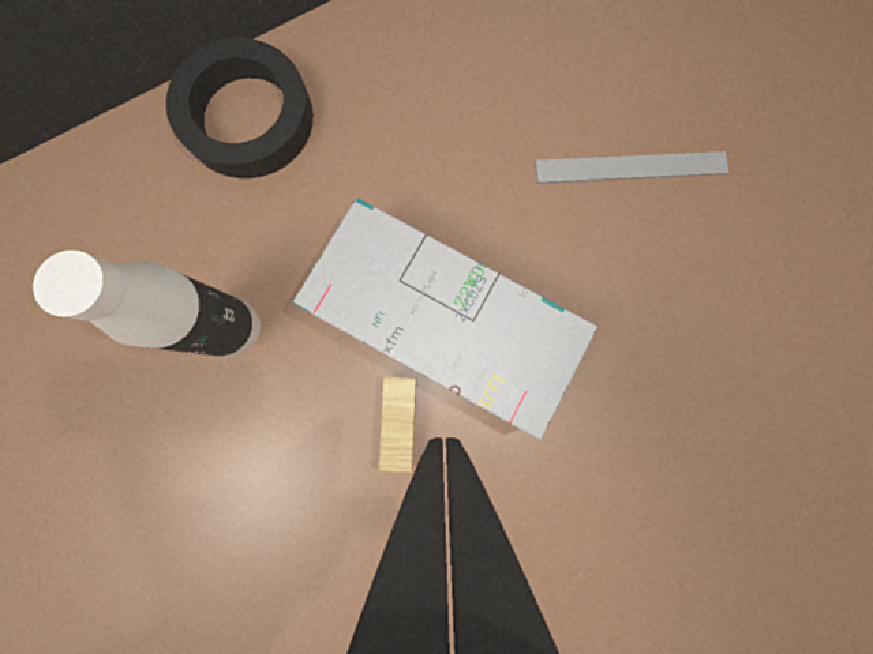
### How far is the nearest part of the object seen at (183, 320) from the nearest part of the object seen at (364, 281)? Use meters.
0.05 m

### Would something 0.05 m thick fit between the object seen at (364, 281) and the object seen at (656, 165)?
yep

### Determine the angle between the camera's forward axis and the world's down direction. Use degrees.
8°

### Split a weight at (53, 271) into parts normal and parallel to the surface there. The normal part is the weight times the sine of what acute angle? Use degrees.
90°

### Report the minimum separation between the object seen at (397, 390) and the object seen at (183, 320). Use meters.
0.11 m

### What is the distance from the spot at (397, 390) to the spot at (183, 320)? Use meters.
0.14 m

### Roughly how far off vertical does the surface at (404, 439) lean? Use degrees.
89°

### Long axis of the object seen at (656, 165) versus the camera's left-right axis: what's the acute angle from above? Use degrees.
4°

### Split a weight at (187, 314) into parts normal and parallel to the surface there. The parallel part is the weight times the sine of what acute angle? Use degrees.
89°

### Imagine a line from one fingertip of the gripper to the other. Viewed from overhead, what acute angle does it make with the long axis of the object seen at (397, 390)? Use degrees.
87°

